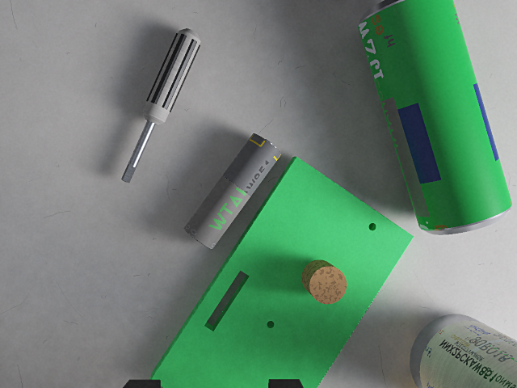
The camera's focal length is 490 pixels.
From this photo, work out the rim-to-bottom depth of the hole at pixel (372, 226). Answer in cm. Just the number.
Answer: 0.6
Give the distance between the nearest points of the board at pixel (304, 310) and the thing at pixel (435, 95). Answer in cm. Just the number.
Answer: 0.7
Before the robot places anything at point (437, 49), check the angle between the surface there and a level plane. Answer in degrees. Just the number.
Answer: 3
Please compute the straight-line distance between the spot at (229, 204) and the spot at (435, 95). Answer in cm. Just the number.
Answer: 12.7
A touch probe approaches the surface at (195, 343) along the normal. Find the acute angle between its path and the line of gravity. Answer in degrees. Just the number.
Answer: 0
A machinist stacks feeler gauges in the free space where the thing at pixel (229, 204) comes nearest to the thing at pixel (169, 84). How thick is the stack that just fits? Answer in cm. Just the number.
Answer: 4.1
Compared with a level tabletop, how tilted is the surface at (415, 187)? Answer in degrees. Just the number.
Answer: 79
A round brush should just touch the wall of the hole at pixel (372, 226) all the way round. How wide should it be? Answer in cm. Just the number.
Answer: 0.5
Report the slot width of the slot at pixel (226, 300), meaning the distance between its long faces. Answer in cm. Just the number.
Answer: 0.7
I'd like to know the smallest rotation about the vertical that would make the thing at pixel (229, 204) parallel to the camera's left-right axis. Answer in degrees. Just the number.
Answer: 54
